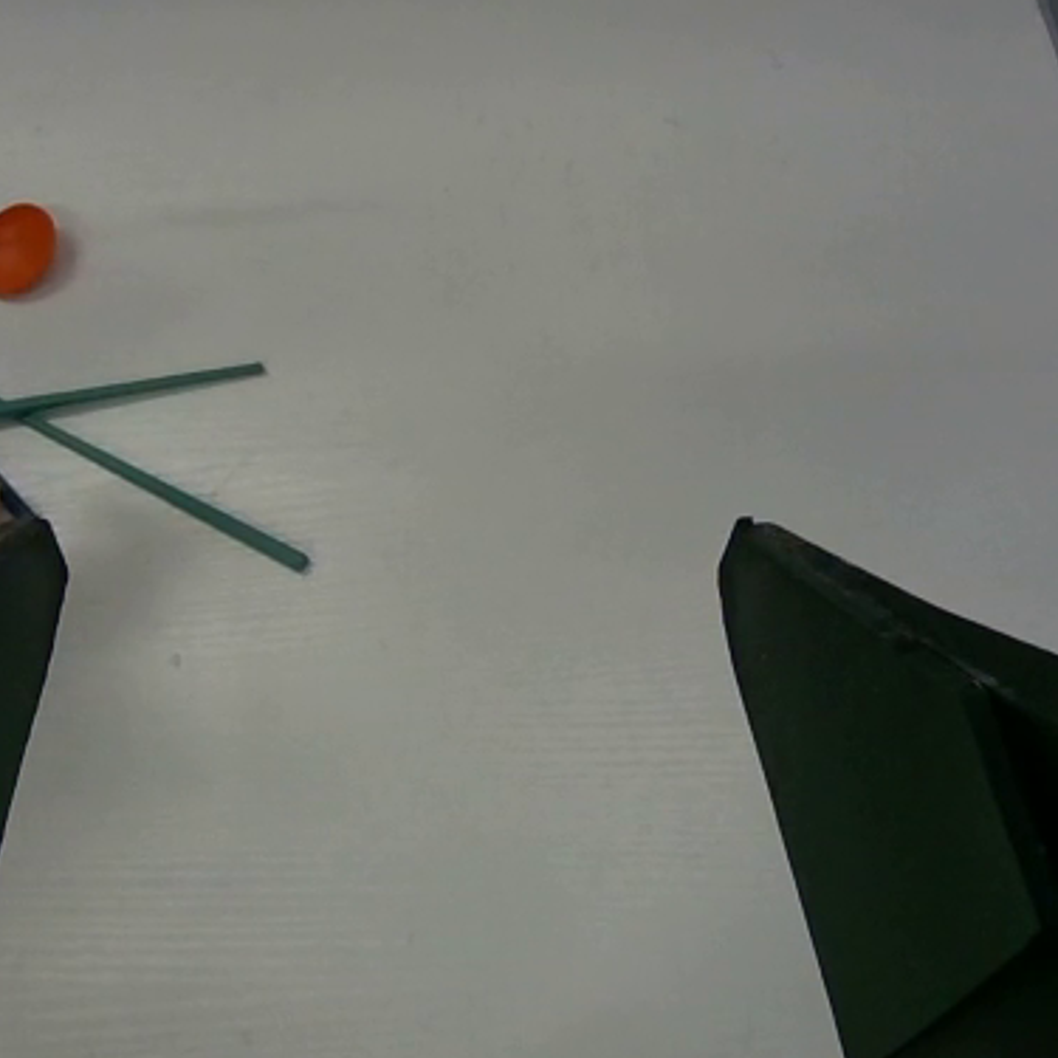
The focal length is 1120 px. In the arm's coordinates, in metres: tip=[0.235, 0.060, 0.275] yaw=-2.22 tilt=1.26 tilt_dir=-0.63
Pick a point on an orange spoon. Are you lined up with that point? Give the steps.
Orange spoon: at (12, 244)
Where the gripper would land if lowered straight down: (446, 749)
Gap right in the picture ≈ -0.185 m
Gap up in the picture ≈ 0.210 m
Picture right, in the arm's axes = (cos(yaw), sin(yaw)) = (cos(-2.22), sin(-2.22)) = (-0.605, -0.797)
Picture up, in the arm's axes = (-sin(yaw), cos(yaw)) = (0.797, -0.605)
Move = gap right × picture right + gap up × picture up = -0.185 × (-0.605, -0.797) + 0.210 × (0.797, -0.605) = (0.279, 0.020) m
New position = tip + move = (0.235, 0.060) + (0.279, 0.020) = (0.514, 0.080) m
Length of the move = √(0.279² + 0.020²) = 0.280 m
Lined up (within 0.02 m)? 0.280 ≥ 0.02, so no
